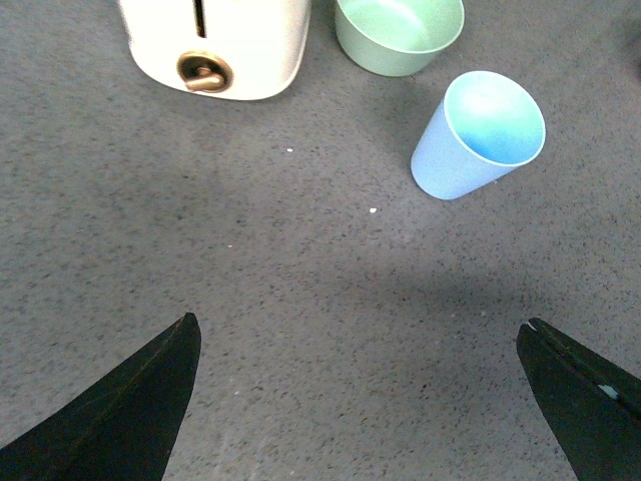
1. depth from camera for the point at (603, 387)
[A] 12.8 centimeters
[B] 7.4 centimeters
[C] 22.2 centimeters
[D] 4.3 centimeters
[B] 7.4 centimeters
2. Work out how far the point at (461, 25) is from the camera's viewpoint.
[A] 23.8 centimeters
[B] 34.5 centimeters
[B] 34.5 centimeters
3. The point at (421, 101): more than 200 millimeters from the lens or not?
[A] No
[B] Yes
[B] Yes
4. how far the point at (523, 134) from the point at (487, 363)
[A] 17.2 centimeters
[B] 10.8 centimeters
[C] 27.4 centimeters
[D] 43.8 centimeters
[A] 17.2 centimeters
